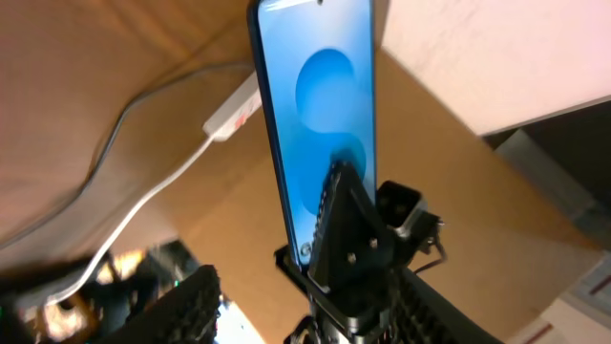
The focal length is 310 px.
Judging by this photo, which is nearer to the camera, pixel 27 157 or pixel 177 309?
pixel 177 309

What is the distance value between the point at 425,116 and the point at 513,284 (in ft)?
1.558

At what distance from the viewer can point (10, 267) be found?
0.394m

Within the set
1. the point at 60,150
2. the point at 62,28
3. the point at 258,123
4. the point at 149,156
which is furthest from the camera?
the point at 258,123

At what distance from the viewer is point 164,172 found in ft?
1.646

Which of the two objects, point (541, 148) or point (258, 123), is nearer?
point (258, 123)

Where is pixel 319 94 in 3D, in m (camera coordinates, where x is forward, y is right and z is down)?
(0.163, 0.006, -0.041)

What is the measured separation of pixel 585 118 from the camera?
22.31 inches

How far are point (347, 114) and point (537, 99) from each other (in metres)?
0.487

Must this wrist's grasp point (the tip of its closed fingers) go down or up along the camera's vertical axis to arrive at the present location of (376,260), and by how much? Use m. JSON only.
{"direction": "down", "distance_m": 0.025}

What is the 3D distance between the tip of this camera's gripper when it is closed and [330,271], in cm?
10.0

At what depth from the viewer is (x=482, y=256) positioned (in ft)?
2.557

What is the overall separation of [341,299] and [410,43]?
0.683 metres

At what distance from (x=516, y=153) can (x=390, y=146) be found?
31.5 centimetres

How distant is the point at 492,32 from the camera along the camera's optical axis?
470 mm

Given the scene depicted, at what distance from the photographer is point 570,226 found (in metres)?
0.749

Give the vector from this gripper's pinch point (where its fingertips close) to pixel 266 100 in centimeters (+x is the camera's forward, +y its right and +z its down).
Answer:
(5.3, -1.9, -6.8)

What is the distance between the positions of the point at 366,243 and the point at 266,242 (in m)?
0.702

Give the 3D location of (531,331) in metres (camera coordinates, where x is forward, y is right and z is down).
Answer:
(2.535, 1.847, 1.309)

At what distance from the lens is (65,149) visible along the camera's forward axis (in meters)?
0.303

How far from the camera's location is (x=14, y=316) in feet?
1.336

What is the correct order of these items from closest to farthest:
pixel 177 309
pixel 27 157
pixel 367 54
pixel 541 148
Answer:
pixel 177 309
pixel 367 54
pixel 27 157
pixel 541 148

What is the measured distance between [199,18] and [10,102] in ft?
0.543

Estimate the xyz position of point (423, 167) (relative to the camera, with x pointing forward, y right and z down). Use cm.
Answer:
(81.9, 30.6, -1.3)

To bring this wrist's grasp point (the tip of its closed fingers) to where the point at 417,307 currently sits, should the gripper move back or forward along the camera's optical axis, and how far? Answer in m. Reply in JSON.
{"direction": "back", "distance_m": 0.022}

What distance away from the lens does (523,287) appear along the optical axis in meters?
0.757
